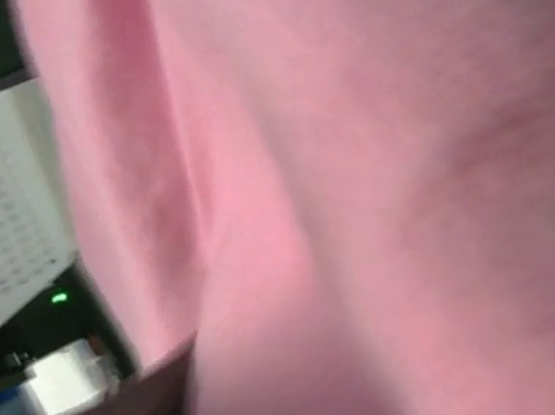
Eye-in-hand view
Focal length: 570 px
[INFO] sensor-to-spot at pixel column 387, row 161 distance: 3 inches
[INFO] distant one of the spot at pixel column 326, row 286, the spot at pixel column 73, row 280: the spot at pixel column 73, row 280
[INFO] estimated depth of the spot at pixel column 539, row 22: 3 inches
[INFO] camera proximity the spot at pixel column 276, row 86 vs the spot at pixel column 66, row 305: the spot at pixel column 276, row 86
[INFO] line length the spot at pixel column 73, row 280 to the spot at pixel column 346, row 185: 21 inches
[INFO] the spot at pixel column 346, row 185 depth from viewpoint: 3 inches
